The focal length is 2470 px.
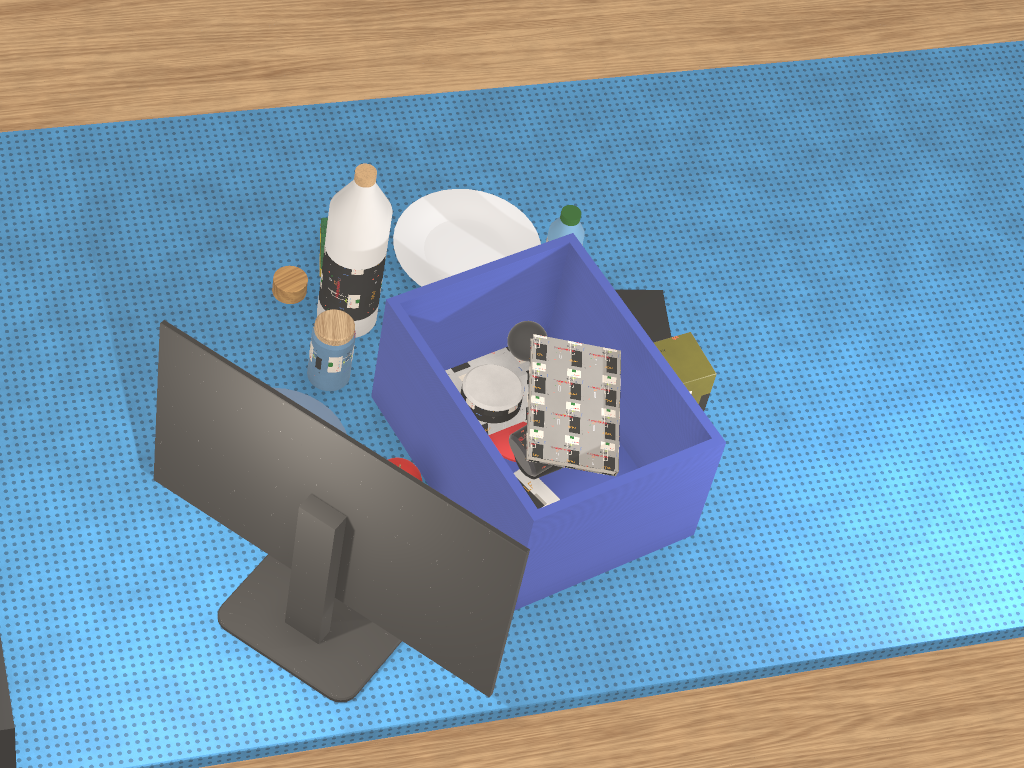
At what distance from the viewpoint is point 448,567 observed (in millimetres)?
2998

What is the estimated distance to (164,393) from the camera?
3115mm

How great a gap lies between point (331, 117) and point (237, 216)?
0.257 metres

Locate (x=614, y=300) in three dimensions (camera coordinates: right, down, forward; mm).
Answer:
(142, -115, 3406)

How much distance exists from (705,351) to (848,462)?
272mm

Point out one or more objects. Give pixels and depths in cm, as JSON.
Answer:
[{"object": "monitor", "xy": [329, 533], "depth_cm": 305.2}, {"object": "bottle", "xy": [356, 250], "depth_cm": 342.8}]

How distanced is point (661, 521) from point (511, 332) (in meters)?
0.337

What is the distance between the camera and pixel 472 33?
5326 mm

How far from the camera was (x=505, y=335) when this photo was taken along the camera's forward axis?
3.561 m

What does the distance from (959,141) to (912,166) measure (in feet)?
0.353

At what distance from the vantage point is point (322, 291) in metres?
3.539

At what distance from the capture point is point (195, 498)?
3.242m

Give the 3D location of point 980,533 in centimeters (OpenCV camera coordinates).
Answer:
(66.9, 21.4, 352.5)

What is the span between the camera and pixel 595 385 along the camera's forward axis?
10.970 feet

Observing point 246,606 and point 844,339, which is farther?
point 844,339

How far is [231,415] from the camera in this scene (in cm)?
305.7

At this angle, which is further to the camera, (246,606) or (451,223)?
(451,223)

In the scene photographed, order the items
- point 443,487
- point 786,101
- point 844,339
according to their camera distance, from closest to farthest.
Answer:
point 443,487, point 844,339, point 786,101
